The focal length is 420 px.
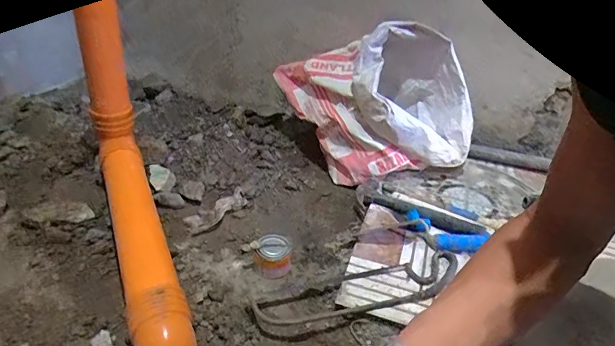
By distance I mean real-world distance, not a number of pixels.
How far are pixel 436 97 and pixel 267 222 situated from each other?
1.803 ft

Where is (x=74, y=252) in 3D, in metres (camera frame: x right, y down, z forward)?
(-0.439, 0.150, 0.787)

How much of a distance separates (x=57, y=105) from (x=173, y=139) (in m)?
0.341

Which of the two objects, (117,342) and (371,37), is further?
(371,37)

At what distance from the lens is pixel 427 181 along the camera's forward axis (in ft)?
3.374

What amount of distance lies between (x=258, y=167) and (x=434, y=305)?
2.305 feet

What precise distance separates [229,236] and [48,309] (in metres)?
0.333

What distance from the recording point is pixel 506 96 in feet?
3.487

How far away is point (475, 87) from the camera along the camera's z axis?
1.054 m

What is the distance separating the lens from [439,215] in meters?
0.885

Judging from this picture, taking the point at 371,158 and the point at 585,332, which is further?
the point at 371,158

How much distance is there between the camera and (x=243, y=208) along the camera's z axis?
93.6 cm

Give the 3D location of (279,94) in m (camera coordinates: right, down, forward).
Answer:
(-0.089, -0.243, 1.299)

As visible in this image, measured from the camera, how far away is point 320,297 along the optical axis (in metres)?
0.745

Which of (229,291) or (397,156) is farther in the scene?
(397,156)

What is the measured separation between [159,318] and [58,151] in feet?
2.019

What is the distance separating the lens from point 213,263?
0.798 metres

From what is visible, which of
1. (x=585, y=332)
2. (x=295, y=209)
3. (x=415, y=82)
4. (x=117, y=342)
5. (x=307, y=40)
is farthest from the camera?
(x=307, y=40)

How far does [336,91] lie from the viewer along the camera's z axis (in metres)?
1.055

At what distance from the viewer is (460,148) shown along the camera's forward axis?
3.322ft

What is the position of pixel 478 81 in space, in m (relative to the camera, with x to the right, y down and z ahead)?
(0.429, -0.230, 1.046)

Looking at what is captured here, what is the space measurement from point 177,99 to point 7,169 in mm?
453

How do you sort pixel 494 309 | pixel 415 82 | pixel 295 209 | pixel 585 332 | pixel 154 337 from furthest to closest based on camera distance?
1. pixel 415 82
2. pixel 295 209
3. pixel 154 337
4. pixel 585 332
5. pixel 494 309
